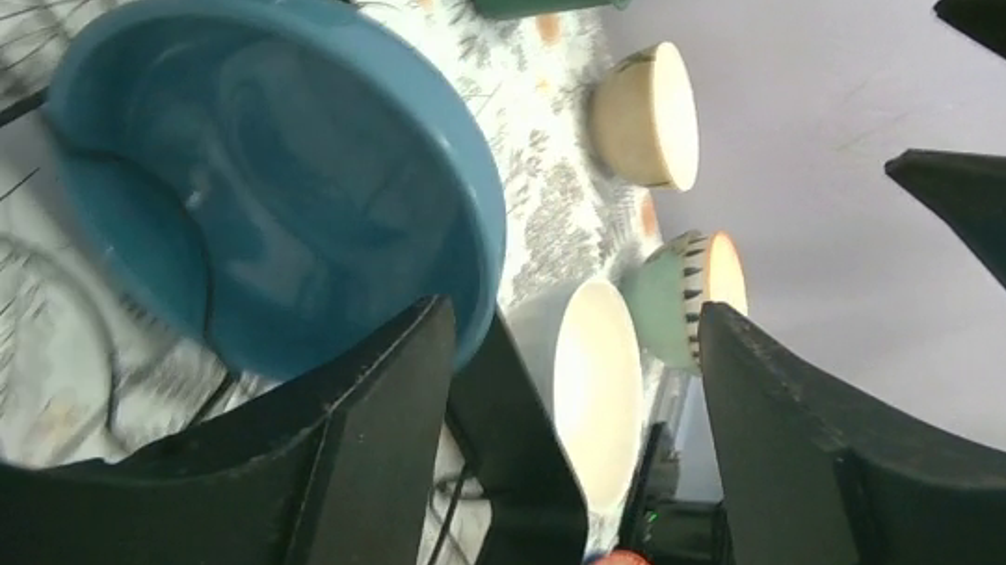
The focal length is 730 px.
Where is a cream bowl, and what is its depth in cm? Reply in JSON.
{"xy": [651, 118], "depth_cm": 52.0}
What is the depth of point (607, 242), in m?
0.588
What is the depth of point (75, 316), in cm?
19.6
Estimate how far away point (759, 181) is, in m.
0.704
